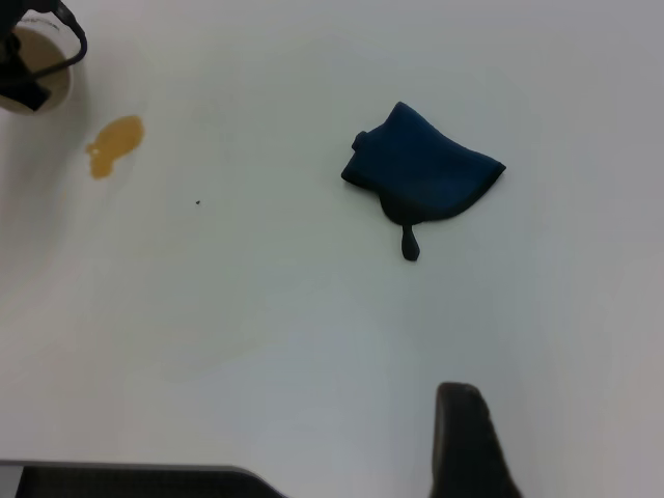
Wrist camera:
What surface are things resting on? They are on a smooth, plain white surface.
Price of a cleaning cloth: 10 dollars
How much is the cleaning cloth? 10 dollars
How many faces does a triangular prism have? Five faces
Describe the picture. A dark blue cloth lies on a white surface near a brownish-yellow spill, with part of a round container at the top left and dark gripper parts along the bottom edge.
Does the surface at <586, 429> fall at a range of less than 1 m from the camera? Write 1 for yes and 0 for no. 1
Please tell me the depth of the rag seen at <425, 172> as seen from the camera. Answer in a sentence. From the lens, the rag seen at <425, 172> is about 0.585 m away.
